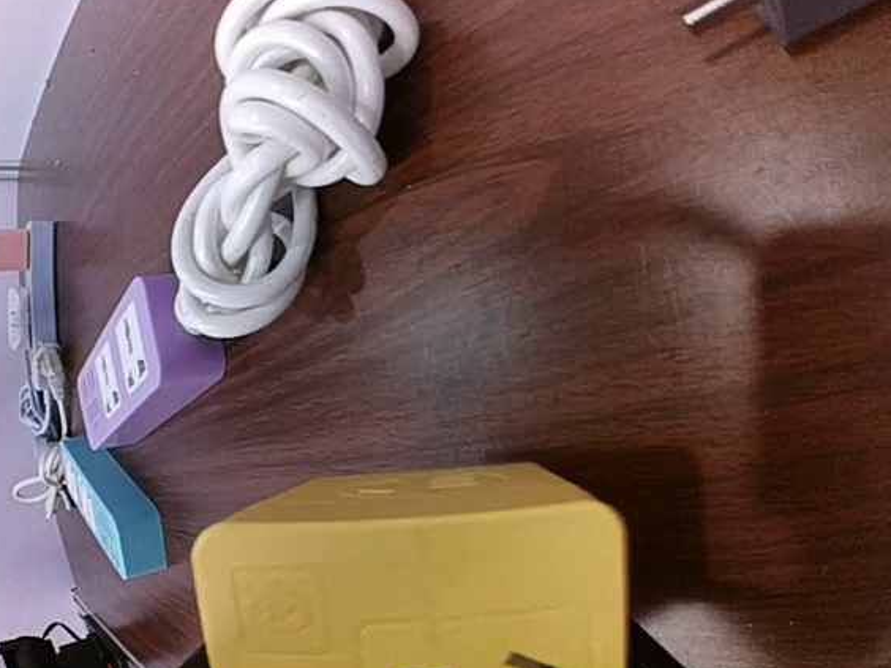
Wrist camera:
Operator: Someone says the blue cube socket at pixel <120, 514> is farther from the camera than the small grey plug adapter at pixel <798, 8>. Are they right?
(a) yes
(b) no
Robot: a
Operator: If this image were mirrored top-to-bottom, would the small grey plug adapter at pixel <798, 8> then be to the right or left of the blue cube socket at pixel <120, 514>?
(a) right
(b) left
Robot: a
Operator: Is it true or false that the blue cube socket at pixel <120, 514> lies on the side of the small grey plug adapter at pixel <798, 8> opposite the right?
(a) false
(b) true
Robot: b
